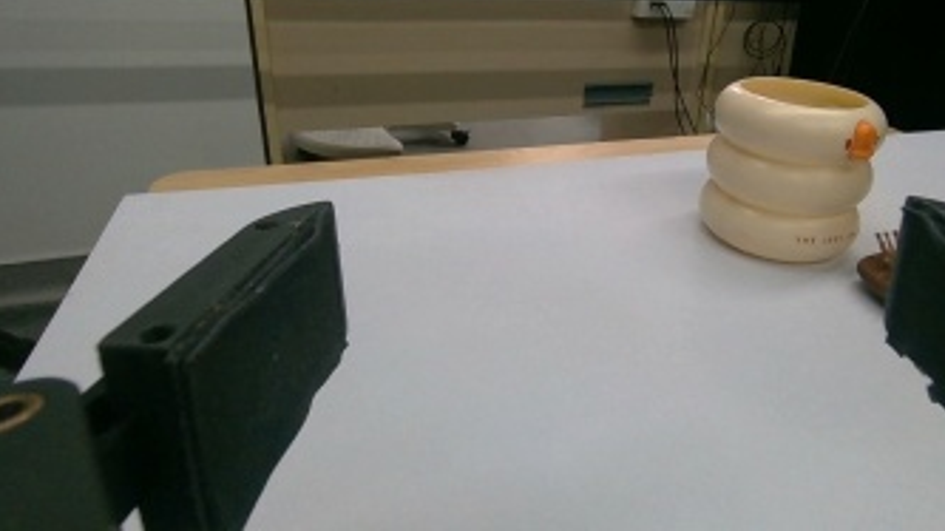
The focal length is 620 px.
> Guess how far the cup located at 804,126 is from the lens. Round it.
0.35 m.
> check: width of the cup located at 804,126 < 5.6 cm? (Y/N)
N.
